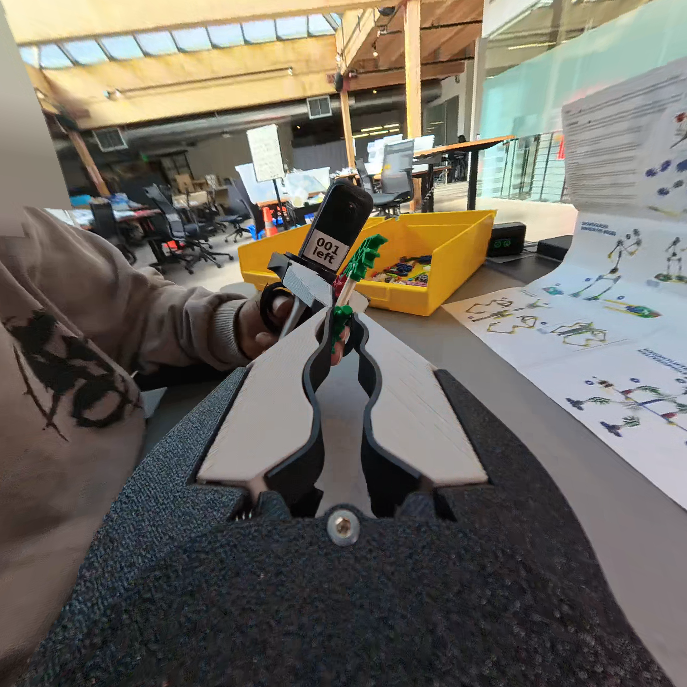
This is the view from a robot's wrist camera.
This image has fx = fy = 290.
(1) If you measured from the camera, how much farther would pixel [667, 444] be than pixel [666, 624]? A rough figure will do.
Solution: Something like 7 centimeters.
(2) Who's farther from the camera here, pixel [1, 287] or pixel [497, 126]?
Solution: Pixel [497, 126], by depth.
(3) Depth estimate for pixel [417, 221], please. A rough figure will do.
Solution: Approximately 65 centimeters.
